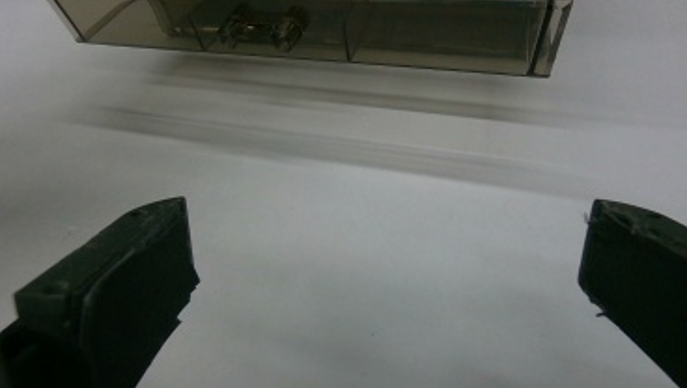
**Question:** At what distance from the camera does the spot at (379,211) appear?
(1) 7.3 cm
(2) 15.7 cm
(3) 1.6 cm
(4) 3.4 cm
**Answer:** 2

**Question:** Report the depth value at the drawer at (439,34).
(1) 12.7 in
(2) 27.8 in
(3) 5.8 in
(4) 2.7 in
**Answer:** 3

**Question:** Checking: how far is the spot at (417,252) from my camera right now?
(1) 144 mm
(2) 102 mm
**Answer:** 1

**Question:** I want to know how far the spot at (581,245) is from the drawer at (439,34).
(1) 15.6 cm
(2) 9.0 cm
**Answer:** 2

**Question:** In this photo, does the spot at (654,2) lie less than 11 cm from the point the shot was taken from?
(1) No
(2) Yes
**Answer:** 1

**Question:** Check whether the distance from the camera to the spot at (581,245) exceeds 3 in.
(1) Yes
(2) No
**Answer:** 1

